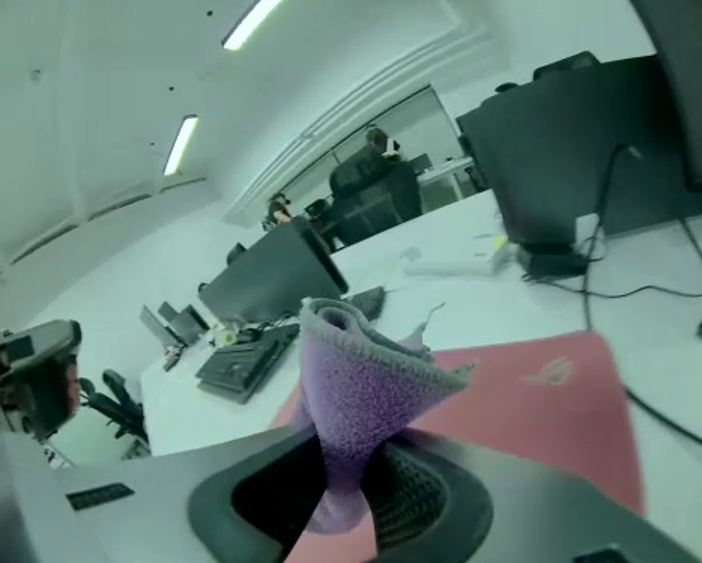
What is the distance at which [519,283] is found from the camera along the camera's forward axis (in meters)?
0.297

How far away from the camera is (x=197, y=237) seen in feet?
12.843

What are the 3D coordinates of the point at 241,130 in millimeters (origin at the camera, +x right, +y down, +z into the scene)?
(-1824, -2603, 3326)

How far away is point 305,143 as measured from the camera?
10.257 ft

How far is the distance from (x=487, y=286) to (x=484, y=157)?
199 millimetres

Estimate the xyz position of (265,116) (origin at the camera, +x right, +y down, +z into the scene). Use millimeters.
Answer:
(-1294, -2573, 3046)

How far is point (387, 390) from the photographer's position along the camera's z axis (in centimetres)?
7.1

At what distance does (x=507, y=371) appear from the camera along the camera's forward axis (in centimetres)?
19.6

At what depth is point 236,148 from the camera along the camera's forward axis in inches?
141.10

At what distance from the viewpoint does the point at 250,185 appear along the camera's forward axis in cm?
364.9

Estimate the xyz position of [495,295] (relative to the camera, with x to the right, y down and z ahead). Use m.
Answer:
(0.215, 0.017, 0.307)

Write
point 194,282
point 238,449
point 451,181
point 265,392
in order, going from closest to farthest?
point 238,449, point 265,392, point 451,181, point 194,282

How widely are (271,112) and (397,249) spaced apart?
140.86 inches

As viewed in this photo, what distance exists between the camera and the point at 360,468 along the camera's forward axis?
0.078 meters

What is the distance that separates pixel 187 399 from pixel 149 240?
13.475ft

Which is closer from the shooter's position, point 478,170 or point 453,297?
point 453,297

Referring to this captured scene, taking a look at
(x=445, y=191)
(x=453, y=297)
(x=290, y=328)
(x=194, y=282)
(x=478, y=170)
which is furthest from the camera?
(x=194, y=282)

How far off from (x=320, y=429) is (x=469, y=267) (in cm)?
38.5

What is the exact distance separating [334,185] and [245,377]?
41.55 inches

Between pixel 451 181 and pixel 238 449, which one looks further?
pixel 451 181

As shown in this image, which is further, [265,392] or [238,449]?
[265,392]

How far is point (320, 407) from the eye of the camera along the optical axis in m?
0.076

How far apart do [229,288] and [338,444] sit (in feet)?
2.713
